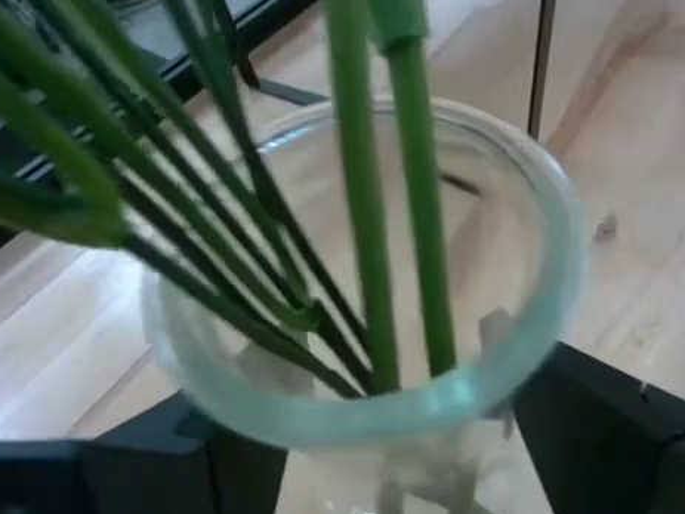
How far off is the spot at pixel <80, 258> from the spot at pixel <375, 436>?
A. 14.5 cm
B. 25.4 cm
Answer: B. 25.4 cm
Report the depth value at the spot at pixel <80, 258>.
A. 26.8 cm
B. 8.9 cm
C. 15.4 cm
Answer: A. 26.8 cm
Let me know the depth of the spot at pixel <284, 419>.
A. 6.5 cm
B. 11.8 cm
Answer: A. 6.5 cm
Which is nearer in depth, the spot at pixel <502, 376> or the spot at pixel <79, 428>?
A. the spot at pixel <79, 428>
B. the spot at pixel <502, 376>
Answer: B. the spot at pixel <502, 376>
does the camera sit more than 10 cm from the spot at pixel <678, 208>
A. No
B. Yes
Answer: B. Yes
If you measured from the camera, would the spot at pixel <663, 156> or the spot at pixel <375, 436> be closer?
A. the spot at pixel <663, 156>
B. the spot at pixel <375, 436>
Answer: B. the spot at pixel <375, 436>
